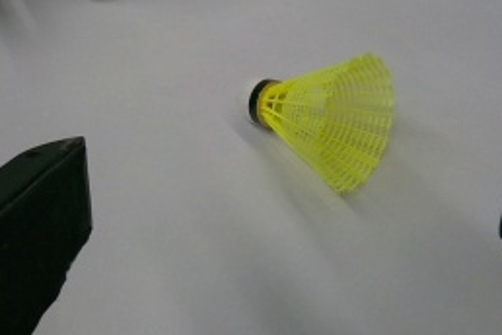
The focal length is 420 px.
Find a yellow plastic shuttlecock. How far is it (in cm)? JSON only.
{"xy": [345, 121], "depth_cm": 22.6}
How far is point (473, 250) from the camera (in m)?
0.178
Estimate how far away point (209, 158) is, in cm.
23.2
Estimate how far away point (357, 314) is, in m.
0.167
